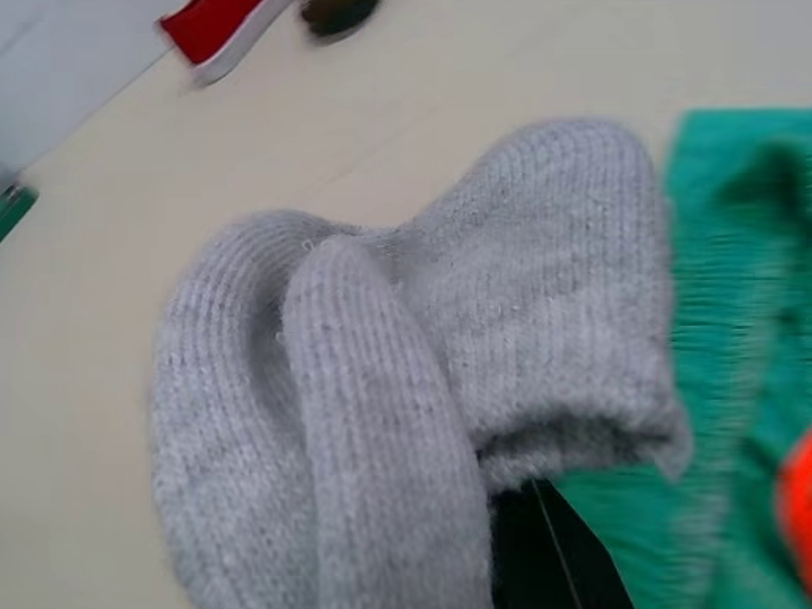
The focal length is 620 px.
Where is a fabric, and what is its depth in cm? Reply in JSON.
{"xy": [361, 381], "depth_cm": 5.9}
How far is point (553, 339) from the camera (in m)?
0.063
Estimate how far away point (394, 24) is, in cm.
41.7
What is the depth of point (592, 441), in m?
0.064
